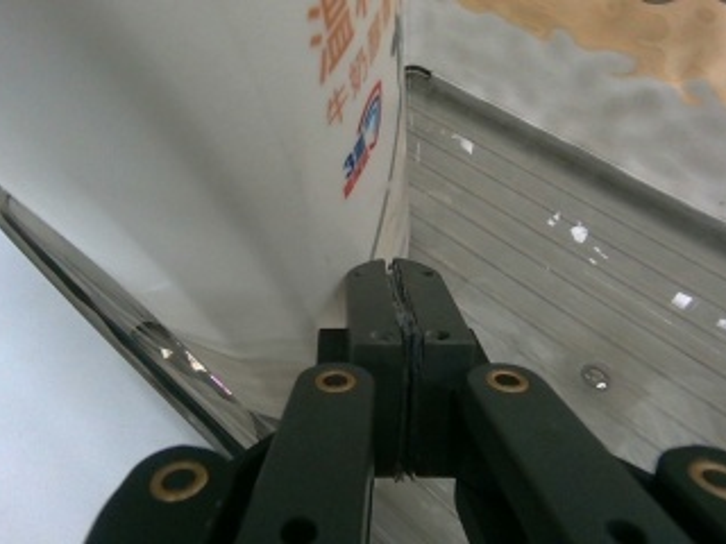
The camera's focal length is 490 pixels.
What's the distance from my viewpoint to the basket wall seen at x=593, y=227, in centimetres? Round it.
17 cm
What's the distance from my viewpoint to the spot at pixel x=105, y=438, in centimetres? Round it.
16 cm
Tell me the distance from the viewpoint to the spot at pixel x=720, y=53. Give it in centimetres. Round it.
13 cm
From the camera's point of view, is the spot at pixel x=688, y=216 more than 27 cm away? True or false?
false
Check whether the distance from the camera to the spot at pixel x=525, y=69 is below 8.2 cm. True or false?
false
